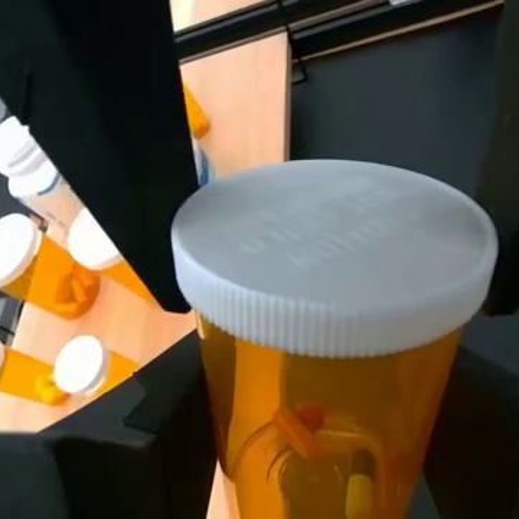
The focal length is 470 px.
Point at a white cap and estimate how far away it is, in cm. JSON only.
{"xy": [335, 253], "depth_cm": 5.4}
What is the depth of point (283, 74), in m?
0.34
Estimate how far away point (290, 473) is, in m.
0.07
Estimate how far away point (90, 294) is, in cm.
30.5
